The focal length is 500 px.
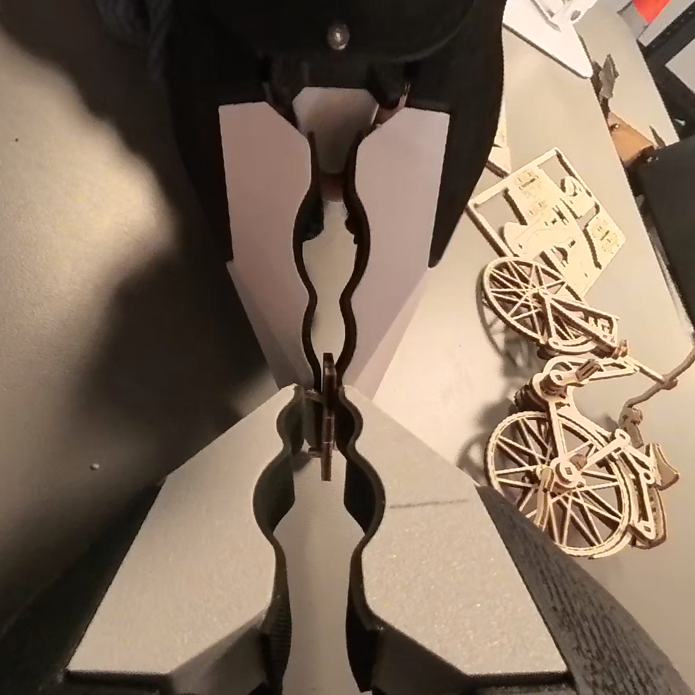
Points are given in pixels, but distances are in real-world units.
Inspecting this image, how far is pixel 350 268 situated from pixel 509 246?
0.128 m

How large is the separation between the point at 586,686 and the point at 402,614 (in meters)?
0.024

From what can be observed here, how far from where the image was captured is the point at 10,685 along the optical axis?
54 millimetres

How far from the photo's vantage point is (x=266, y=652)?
65 millimetres

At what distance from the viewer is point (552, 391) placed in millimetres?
233

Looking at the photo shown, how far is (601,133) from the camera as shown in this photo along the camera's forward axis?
0.513m

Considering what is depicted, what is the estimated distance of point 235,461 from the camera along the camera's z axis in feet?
0.325

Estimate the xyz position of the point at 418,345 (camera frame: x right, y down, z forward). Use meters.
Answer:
(0.032, 0.002, 0.235)

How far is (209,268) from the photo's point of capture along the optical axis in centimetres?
19.2

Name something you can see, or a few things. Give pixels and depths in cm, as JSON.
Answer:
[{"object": "laser-cut parts sheet", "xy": [546, 214], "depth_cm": 36.6}]

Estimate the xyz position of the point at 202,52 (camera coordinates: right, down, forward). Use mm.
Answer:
(-40, -76, 150)

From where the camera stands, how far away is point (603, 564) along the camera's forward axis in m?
0.231

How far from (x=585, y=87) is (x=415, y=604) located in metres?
0.595

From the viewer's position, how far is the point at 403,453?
10.3 cm
